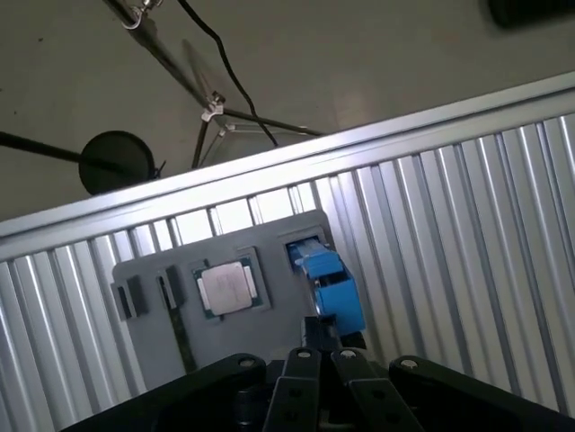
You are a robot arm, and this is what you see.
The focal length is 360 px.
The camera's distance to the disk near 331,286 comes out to 18.4 centimeters.
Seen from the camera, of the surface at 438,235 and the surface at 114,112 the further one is the surface at 114,112.
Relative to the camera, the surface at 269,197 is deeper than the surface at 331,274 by 14.8 centimeters.
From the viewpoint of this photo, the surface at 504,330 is 33.8 centimeters away.
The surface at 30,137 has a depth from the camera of 112.5 centimeters.
